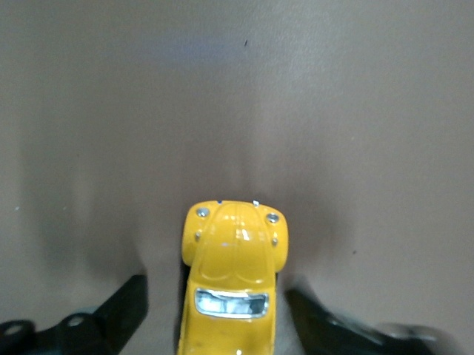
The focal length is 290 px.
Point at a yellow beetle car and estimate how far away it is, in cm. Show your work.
Pixel: (234, 248)
Endpoints: (188, 277), (276, 280)
Size in the image = √((276 − 188)² + (280 − 277)²) = 88 px
Real size ≈ 3.4 cm
Depth = focal length × real size ÷ size in the image = 290 × 3.4 ÷ 88 = 11.2 cm
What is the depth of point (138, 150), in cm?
13.5
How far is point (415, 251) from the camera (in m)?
0.146
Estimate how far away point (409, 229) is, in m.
0.145
